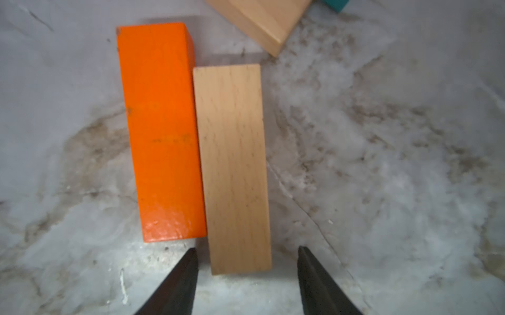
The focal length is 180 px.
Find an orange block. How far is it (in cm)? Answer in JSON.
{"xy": [156, 55], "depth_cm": 7.5}
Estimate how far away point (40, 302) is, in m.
0.096
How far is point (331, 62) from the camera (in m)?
0.092
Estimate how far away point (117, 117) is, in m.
0.090
